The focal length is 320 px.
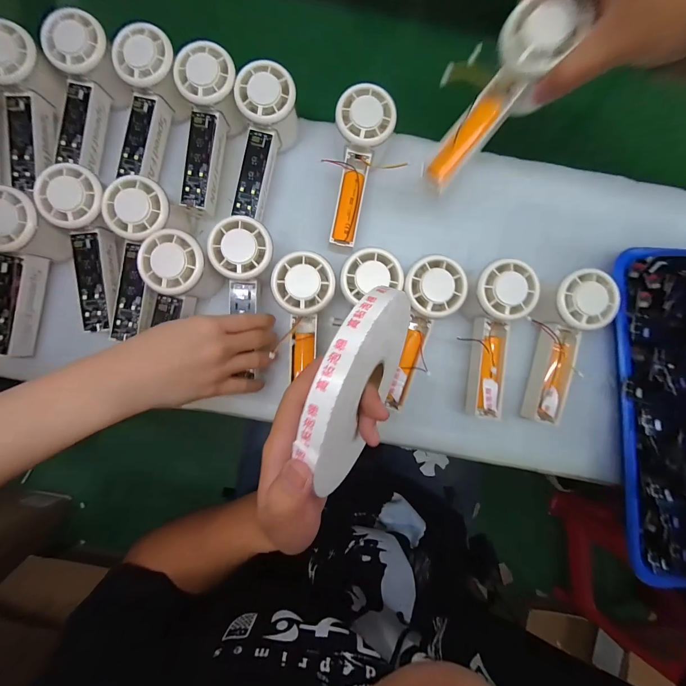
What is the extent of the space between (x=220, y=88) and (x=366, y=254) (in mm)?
213

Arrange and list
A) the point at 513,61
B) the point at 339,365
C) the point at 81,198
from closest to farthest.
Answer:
the point at 339,365
the point at 513,61
the point at 81,198

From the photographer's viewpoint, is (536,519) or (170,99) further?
(536,519)

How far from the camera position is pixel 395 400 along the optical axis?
30.9 cm

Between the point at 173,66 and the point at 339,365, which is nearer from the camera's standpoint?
the point at 339,365

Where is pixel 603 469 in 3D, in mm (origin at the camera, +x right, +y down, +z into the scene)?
(271, 131, 330)

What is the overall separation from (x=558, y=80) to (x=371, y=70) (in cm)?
56.1

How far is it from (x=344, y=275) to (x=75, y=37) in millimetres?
337

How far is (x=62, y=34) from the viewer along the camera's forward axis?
294 millimetres

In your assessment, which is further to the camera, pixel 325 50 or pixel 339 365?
pixel 325 50

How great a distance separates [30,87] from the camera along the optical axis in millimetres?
313

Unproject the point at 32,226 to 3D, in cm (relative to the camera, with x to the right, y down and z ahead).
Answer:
(-27.5, -10.3, 28.2)

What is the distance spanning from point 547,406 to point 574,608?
1.104 meters

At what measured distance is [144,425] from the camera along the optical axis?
1.133 metres

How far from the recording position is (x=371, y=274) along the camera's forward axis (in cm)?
28.9

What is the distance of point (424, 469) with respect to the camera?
0.513 meters

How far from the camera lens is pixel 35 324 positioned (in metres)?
0.319

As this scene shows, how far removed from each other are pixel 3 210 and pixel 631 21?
48.2 cm

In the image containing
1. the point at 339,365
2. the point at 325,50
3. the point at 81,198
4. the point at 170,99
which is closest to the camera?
the point at 339,365

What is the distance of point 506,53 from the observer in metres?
0.244

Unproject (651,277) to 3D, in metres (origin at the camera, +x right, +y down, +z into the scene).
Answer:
(0.314, -0.067, 0.323)

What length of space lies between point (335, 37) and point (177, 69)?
48.7cm

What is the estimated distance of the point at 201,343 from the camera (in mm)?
240
